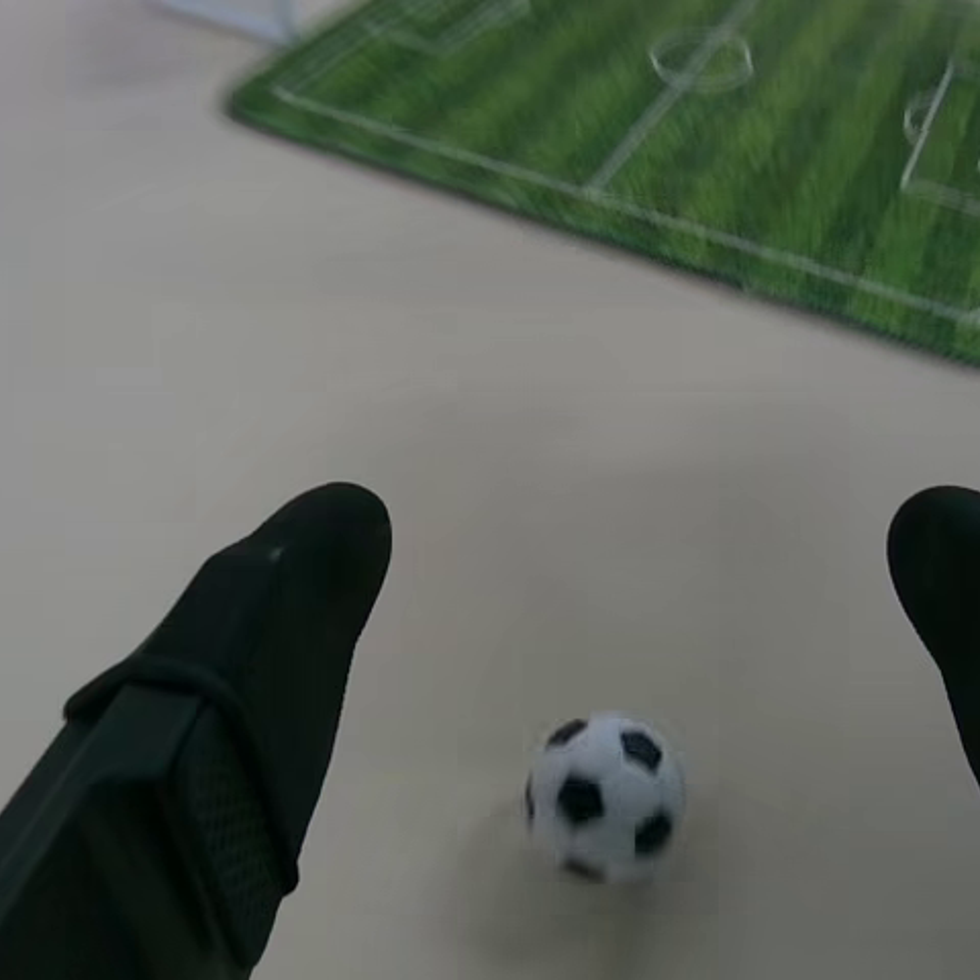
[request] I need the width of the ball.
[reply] About 0.8in
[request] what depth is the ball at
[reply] About 4.2in
